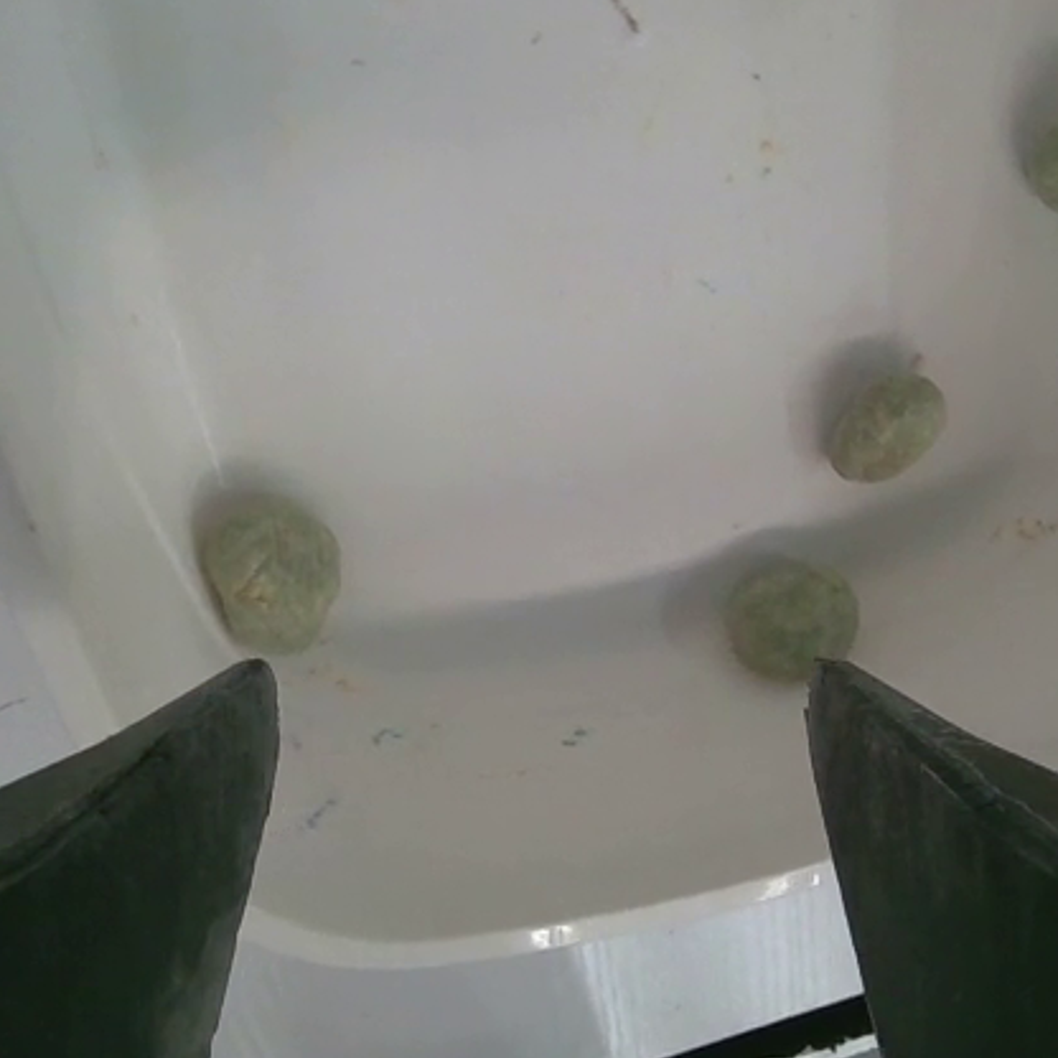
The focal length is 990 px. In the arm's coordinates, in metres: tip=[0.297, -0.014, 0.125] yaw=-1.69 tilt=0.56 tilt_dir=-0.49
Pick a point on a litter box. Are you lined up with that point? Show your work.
Litter box: at (509, 260)
Spot straight below the gripper: (447, 486)
Error right in the image ~ 0.017 m
Error up in the image ~ 0.054 m
Image right, in the arm's axes = (cos(yaw), sin(yaw)) = (cos(-1.69), sin(-1.69)) = (-0.119, -0.993)
Image up, in the arm's axes = (-sin(yaw), cos(yaw)) = (0.993, -0.119)
Move = error right * image right + error up * image up = 0.017 * (-0.119, -0.993) + 0.054 * (0.993, -0.119) = (0.052, -0.023) m
Goal = tip + move = (0.297, -0.014) + (0.052, -0.023) = (0.349, -0.037) m
Distance to move = sqrt(0.052**2 + (-0.023)**2) = 0.057 m
Lined up (within 0.02 m)? 0.057 >= 0.02, so no
